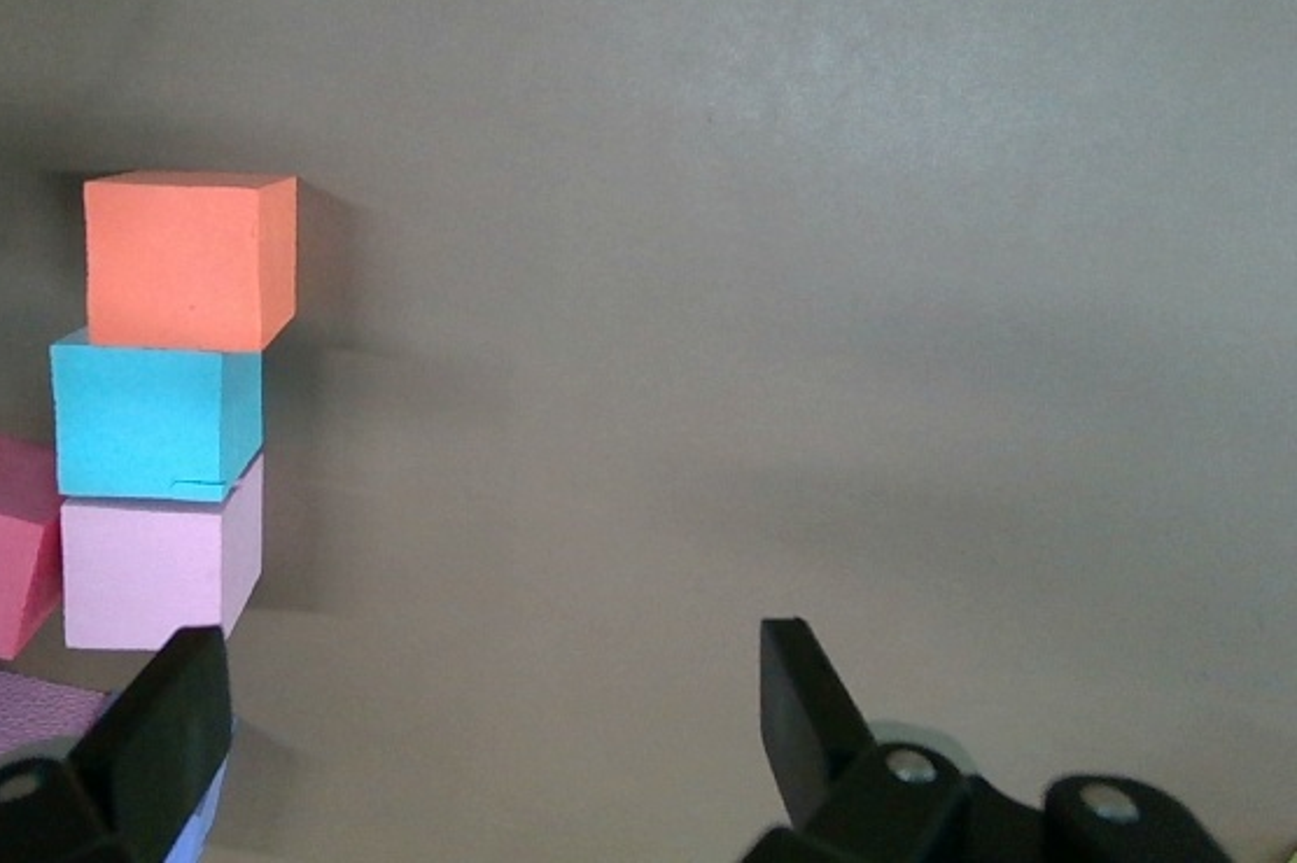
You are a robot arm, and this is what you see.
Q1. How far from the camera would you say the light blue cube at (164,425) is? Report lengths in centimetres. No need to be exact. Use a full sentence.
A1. The light blue cube at (164,425) is at a depth of 33 centimetres.

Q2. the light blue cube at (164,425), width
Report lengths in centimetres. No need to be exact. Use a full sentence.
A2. Side to side, the width of the light blue cube at (164,425) is about 8 centimetres.

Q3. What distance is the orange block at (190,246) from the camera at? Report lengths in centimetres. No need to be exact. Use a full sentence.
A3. From where the picture was taken, the orange block at (190,246) is about 32 centimetres away.

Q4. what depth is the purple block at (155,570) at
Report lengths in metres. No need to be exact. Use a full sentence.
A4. From the lens, the purple block at (155,570) is about 0.34 metres away.

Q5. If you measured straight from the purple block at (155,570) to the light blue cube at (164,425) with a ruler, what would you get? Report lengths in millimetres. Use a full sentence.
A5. The distance of the purple block at (155,570) from the light blue cube at (164,425) is about 57 millimetres.

